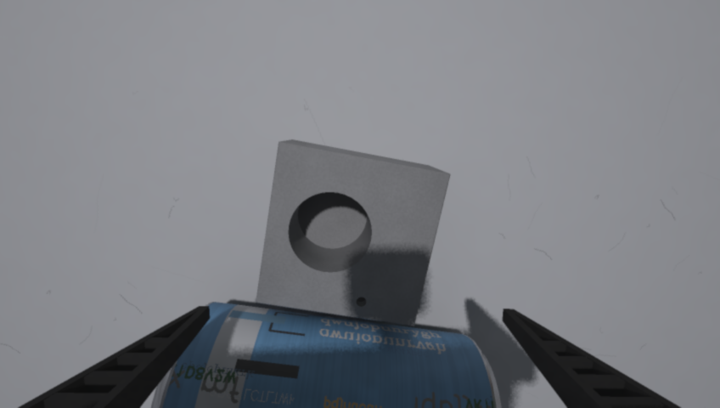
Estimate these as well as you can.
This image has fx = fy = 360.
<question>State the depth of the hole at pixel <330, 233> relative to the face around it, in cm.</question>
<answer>2.8cm.</answer>
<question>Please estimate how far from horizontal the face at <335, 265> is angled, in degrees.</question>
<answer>90°.</answer>
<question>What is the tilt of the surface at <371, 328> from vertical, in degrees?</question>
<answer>9°.</answer>
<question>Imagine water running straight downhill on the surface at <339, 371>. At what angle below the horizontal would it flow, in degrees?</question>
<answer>56°.</answer>
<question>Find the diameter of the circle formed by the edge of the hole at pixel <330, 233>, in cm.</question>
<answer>3.1cm.</answer>
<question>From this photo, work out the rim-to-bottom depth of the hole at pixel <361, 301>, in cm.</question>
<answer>0.4cm.</answer>
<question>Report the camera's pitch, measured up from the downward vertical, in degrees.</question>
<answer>12°.</answer>
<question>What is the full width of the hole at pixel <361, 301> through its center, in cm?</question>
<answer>0.4cm.</answer>
